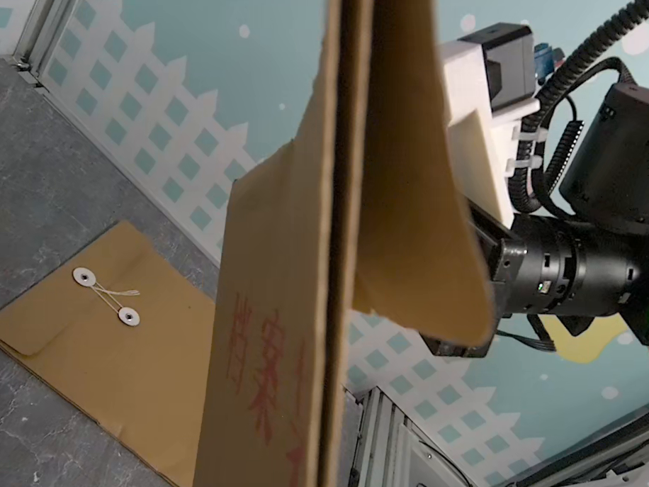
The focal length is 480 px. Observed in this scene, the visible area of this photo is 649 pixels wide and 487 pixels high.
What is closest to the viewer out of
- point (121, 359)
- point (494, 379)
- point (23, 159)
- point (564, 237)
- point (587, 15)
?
point (564, 237)

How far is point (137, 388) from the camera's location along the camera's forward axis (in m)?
0.39

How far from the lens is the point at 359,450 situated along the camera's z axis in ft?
1.86

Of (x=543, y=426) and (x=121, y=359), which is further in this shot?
(x=543, y=426)

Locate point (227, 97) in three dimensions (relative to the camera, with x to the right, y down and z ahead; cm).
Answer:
(-13.4, -18.4, 65.7)

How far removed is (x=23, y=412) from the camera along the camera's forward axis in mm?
319

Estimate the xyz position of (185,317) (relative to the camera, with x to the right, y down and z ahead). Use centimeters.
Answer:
(-14.4, 7.2, 47.8)

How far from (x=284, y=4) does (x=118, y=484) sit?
0.53 metres

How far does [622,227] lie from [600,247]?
0.58 inches

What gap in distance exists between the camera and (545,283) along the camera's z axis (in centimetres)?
27.3

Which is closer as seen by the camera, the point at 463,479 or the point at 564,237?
the point at 564,237

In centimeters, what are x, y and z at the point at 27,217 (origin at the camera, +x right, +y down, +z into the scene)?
(-26.2, -2.1, 40.8)

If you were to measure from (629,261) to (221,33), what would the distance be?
534 mm

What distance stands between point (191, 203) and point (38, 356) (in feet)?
0.97

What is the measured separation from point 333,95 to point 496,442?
75.7 centimetres

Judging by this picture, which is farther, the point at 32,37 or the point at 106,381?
the point at 32,37

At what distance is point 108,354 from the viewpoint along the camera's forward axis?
0.39m

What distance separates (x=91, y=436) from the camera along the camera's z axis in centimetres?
34.5

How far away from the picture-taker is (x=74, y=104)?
0.55 metres

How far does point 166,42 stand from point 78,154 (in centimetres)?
21.8

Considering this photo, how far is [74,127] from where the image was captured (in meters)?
0.53

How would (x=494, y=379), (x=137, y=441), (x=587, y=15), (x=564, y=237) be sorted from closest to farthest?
(x=564, y=237) < (x=137, y=441) < (x=587, y=15) < (x=494, y=379)

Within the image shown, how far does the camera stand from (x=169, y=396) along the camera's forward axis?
41.1 cm
